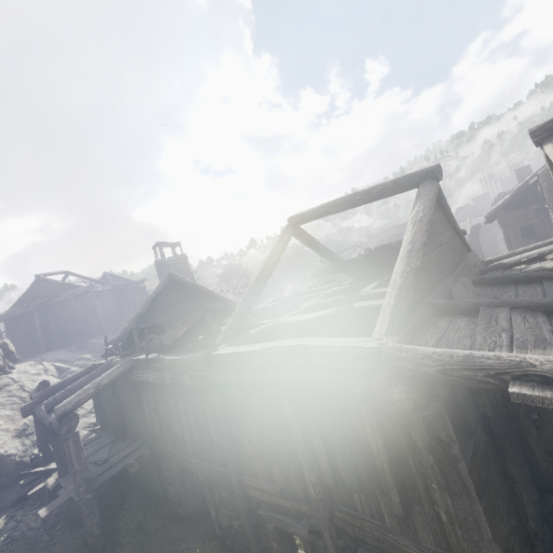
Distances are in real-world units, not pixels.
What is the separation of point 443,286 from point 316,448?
442 cm

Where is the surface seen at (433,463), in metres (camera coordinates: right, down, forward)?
(2.05, 2.44, 3.97)

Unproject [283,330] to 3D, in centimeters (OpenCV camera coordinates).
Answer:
(19, 156, 864)

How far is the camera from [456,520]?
391 centimetres

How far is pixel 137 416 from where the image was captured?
35.4 feet

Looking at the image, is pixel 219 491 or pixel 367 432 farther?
pixel 219 491

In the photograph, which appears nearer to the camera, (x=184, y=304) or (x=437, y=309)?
(x=437, y=309)

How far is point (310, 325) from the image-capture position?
7907 mm

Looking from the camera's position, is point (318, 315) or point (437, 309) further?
point (318, 315)

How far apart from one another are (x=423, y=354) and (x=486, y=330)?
1317mm

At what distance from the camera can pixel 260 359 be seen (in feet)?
19.9

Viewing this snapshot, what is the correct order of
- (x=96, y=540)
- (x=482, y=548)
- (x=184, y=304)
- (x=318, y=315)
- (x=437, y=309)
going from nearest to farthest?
(x=482, y=548)
(x=437, y=309)
(x=318, y=315)
(x=96, y=540)
(x=184, y=304)

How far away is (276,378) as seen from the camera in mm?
5718

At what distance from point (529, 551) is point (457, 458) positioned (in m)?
3.72

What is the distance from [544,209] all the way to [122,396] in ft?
83.3

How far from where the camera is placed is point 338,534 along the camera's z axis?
545 centimetres

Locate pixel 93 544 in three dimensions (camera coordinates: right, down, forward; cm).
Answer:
(-524, 768, 871)

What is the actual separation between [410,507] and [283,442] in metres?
2.40

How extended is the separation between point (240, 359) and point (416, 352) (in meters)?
3.72

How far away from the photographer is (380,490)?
4.73 metres

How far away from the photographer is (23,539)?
33.0 feet

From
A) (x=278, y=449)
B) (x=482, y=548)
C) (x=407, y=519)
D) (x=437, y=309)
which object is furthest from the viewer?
(x=278, y=449)

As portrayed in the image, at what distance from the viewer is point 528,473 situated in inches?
225
